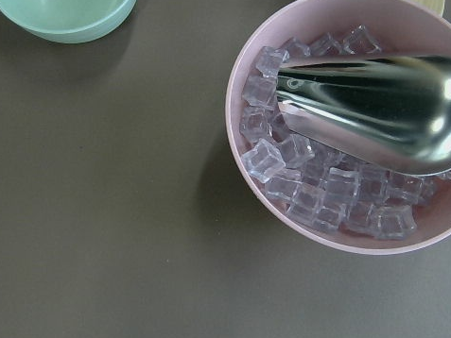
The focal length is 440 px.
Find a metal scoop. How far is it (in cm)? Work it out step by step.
Pixel: (412, 115)
Edge pixels: (402, 57), (405, 173)
Apparent span = √((405 - 402)² + (173 - 57)²) = 116 px
Physical span ≈ 8.2 cm
Distance = focal length × physical span / apparent span = 440 × 8.2 / 116 = 31.1 cm
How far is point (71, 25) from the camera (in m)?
0.418
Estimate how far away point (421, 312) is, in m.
0.365
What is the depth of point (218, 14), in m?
0.434
